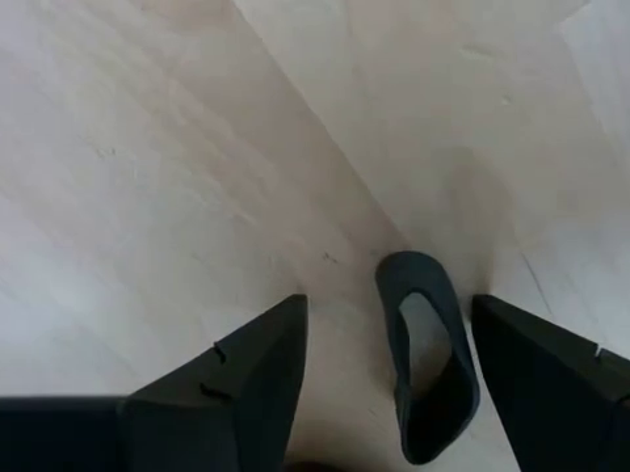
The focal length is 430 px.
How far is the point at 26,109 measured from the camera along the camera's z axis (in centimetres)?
8.7

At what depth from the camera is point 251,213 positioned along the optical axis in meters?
0.092

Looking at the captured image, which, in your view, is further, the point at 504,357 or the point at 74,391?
the point at 74,391

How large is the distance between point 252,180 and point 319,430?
0.077 meters

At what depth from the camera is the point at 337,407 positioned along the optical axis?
116mm

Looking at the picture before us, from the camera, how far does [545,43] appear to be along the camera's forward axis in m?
0.069

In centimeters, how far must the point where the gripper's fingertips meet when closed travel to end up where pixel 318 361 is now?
2.3

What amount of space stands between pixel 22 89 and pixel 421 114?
76mm

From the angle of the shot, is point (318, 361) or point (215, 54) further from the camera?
point (318, 361)

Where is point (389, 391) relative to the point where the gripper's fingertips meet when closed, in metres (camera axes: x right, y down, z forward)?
(0.001, 0.023, 0.004)

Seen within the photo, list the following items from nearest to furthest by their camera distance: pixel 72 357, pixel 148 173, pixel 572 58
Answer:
pixel 572 58, pixel 148 173, pixel 72 357

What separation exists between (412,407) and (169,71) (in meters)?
0.100

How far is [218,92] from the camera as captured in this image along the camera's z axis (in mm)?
80

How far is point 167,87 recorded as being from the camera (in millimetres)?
81

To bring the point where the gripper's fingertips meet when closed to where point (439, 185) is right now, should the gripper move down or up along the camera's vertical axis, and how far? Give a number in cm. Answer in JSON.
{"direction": "up", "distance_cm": 2.9}

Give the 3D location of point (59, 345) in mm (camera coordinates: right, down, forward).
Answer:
(-68, 29, 118)

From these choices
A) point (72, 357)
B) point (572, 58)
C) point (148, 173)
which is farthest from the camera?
point (72, 357)

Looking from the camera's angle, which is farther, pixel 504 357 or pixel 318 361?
pixel 318 361

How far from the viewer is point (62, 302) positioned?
0.361 ft

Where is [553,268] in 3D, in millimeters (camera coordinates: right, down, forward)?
(52, 7, 88)

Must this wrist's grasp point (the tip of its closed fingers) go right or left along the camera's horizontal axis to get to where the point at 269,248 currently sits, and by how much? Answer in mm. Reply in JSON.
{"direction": "left", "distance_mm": 29}

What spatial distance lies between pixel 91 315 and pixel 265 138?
0.067 m

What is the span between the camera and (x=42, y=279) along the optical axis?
0.107 meters

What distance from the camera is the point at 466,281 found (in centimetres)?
9.3

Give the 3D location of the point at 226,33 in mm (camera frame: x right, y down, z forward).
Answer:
(-15, -35, 75)

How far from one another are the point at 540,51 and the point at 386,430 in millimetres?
102

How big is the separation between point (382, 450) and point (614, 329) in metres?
0.072
